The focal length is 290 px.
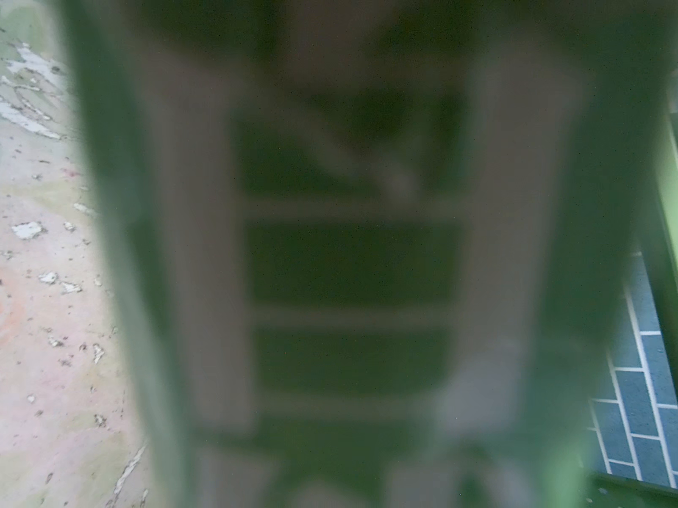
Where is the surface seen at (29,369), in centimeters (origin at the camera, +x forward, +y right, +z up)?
(14.9, -17.0, -5.9)

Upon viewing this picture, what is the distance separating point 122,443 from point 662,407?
0.786 meters

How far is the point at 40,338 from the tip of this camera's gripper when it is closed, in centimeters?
17.7

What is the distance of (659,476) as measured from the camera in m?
0.528

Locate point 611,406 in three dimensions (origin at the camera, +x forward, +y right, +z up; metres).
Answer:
(0.564, 0.533, -0.280)

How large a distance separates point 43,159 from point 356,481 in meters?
0.237

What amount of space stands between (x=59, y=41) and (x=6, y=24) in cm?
2.3

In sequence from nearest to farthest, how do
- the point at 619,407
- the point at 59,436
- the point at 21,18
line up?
the point at 59,436
the point at 21,18
the point at 619,407

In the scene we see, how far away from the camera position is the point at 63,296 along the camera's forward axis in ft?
0.542

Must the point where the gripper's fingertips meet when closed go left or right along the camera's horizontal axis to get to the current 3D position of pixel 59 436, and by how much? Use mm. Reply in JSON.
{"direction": "left", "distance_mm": 154}

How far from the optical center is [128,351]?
18.3 centimetres

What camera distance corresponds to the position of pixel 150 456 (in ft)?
0.592

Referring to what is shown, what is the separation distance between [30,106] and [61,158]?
0.031 m

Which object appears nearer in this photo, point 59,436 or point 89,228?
point 59,436

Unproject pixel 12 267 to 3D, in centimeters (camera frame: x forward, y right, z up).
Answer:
(15.3, -18.1, -0.7)

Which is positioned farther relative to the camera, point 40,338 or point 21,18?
point 21,18

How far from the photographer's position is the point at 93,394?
0.166 metres

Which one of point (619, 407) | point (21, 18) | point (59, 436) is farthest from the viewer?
point (619, 407)

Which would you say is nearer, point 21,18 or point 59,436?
point 59,436

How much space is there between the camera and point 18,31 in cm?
17.6

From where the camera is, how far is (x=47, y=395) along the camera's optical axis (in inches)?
6.00

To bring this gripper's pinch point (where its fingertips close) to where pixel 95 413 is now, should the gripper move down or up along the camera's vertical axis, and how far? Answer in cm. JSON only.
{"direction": "down", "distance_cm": 3.6}

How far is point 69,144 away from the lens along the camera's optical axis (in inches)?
7.20

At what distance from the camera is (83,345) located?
0.168 m

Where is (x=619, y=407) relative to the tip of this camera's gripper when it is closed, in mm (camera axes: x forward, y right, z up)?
(455, 536, -218)

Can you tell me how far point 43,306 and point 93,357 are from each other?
0.125 ft
